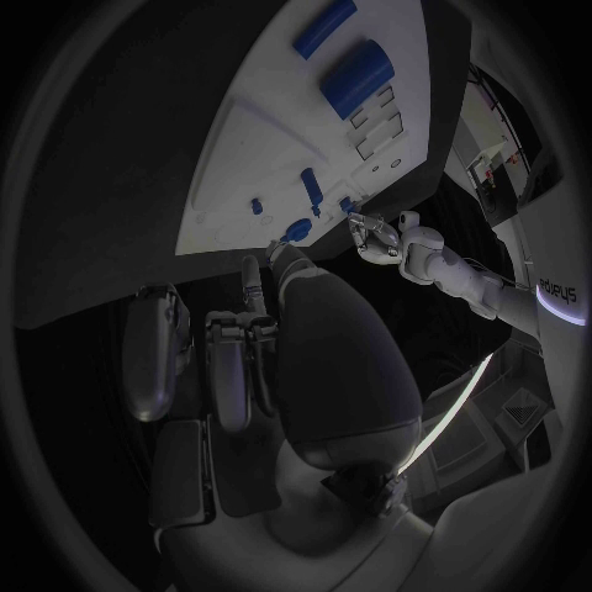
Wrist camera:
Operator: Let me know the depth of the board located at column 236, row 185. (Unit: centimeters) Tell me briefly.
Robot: Somewhere near 16.6 centimetres.
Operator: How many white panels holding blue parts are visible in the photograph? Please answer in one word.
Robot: One
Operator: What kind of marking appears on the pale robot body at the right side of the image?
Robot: Dark printed lettering
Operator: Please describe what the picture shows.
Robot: A dim fisheye view shows robotic hands near a pale board with several blue parts on it, set against a dark surface.
